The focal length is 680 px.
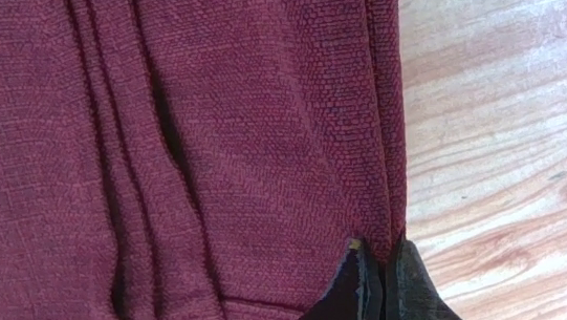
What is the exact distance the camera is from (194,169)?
0.19 metres

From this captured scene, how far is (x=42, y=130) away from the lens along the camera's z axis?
0.19 m

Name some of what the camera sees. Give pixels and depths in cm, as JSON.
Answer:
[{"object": "napkin", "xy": [101, 55], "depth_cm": 18.4}]

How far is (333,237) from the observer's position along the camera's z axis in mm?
175

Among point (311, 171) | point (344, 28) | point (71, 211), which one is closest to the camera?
point (344, 28)

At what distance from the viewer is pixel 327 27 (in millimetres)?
144

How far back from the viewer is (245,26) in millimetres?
166

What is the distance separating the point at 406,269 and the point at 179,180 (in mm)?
86

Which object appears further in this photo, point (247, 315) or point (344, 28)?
point (247, 315)

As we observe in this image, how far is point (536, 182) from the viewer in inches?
7.63

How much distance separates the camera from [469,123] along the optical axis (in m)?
0.19

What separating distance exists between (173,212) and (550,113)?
10.9cm

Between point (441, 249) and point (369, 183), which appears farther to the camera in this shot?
point (441, 249)

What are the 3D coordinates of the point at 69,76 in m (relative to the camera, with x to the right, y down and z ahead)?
(-0.053, -0.021, 0.183)

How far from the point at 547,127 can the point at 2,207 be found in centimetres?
15.2

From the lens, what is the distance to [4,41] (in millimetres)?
181

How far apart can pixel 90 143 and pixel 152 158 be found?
16mm

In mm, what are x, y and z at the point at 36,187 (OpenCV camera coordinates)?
(-65, 7, 194)
